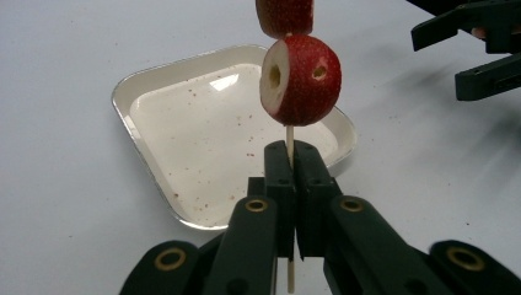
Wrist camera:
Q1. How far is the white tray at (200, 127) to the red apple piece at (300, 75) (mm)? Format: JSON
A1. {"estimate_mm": 133}

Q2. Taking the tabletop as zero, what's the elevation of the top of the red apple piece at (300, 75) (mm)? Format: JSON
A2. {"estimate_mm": 115}

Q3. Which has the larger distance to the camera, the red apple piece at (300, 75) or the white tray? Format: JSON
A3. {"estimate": "white tray"}

